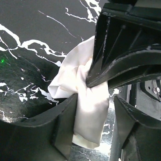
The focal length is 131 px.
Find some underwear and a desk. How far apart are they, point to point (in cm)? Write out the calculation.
Underwear: at (69, 80), depth ≈ 14.0 cm
Desk: at (22, 34), depth ≈ 13.4 cm
Offset in the image plane ≈ 6.7 cm
Depth offset = 14.0 − 13.4 = 0.6 cm
Distance = √(offset in the image plane² + depth offset²) = √(6.7² + 0.6²) = 6.7 cm
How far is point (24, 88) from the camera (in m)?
0.121
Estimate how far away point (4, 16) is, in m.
0.127
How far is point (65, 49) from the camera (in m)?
0.162
